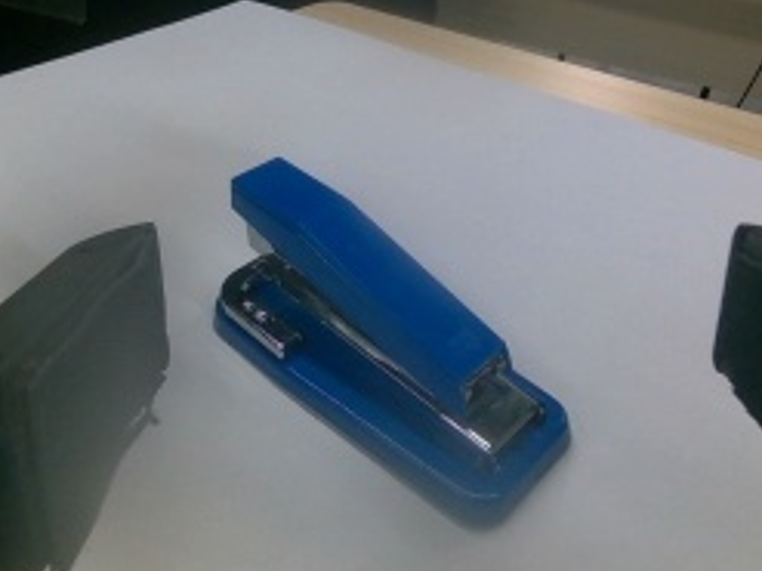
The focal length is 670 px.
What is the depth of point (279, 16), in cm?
57.1
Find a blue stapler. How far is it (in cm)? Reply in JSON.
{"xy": [343, 322], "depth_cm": 22.2}
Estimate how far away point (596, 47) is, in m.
1.499
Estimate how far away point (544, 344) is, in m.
0.245
